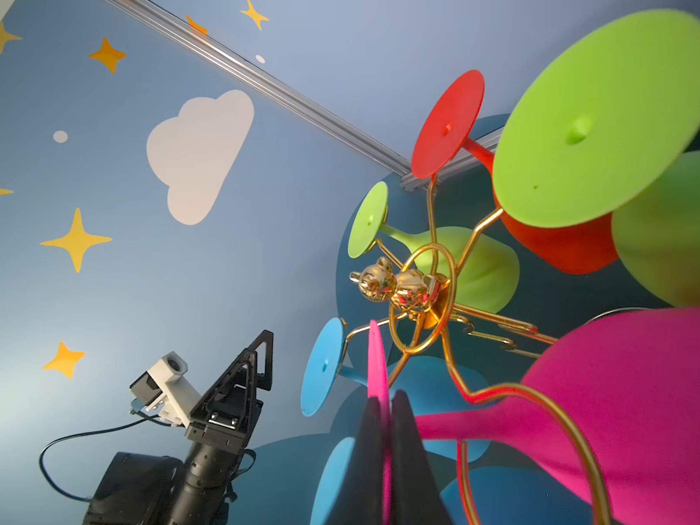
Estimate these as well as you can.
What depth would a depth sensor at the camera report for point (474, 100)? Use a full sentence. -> The distance from the camera to point (474, 100) is 17.3 centimetres.
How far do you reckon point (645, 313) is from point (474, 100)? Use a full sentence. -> The distance separating point (645, 313) and point (474, 100) is roughly 13.8 centimetres.
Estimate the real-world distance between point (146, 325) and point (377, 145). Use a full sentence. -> The Euclidean distance from point (146, 325) to point (377, 145) measures 64.7 centimetres.
